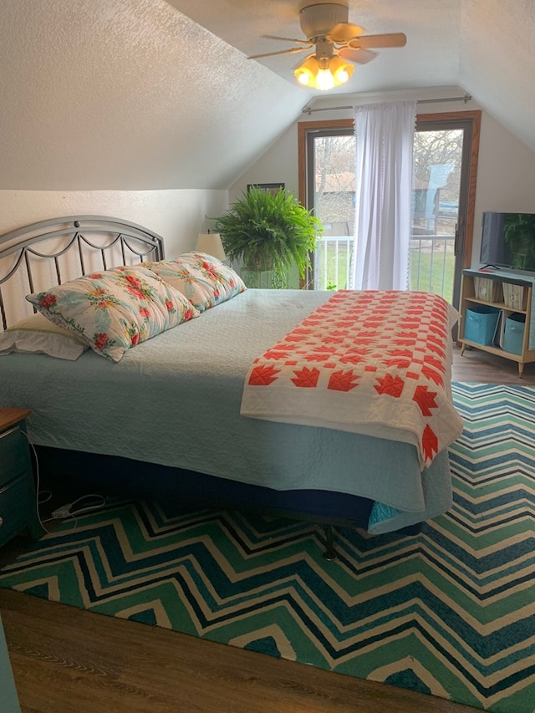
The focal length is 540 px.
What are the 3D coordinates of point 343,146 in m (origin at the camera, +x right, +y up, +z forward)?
(0.71, 1.96, 5.07)

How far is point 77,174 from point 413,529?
2540 millimetres

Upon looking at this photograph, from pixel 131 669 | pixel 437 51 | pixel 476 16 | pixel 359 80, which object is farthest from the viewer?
pixel 359 80

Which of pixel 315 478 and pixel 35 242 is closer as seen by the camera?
pixel 315 478

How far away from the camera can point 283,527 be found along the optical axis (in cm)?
235

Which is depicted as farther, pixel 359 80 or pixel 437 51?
pixel 359 80

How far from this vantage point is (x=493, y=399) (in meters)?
3.69

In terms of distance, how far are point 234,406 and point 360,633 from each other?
89 centimetres

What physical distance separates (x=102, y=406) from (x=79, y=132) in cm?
148

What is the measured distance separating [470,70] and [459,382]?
2187mm

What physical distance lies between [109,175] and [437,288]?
10.8 ft

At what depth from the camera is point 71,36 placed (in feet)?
7.22

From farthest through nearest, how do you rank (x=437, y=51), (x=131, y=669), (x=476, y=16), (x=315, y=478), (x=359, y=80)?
1. (x=359, y=80)
2. (x=437, y=51)
3. (x=476, y=16)
4. (x=315, y=478)
5. (x=131, y=669)

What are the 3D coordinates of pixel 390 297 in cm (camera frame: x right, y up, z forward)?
(78, 37, 341)

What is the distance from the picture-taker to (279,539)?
7.46 ft

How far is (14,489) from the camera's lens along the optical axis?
84.0 inches

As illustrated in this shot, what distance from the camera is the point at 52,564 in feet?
7.07

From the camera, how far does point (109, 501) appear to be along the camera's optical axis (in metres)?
2.59

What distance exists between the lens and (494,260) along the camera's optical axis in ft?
15.0

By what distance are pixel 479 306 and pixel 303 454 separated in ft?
10.8

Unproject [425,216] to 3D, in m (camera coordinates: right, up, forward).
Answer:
(1.45, 1.30, 5.00)

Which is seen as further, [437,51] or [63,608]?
[437,51]

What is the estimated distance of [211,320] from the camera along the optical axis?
9.82ft
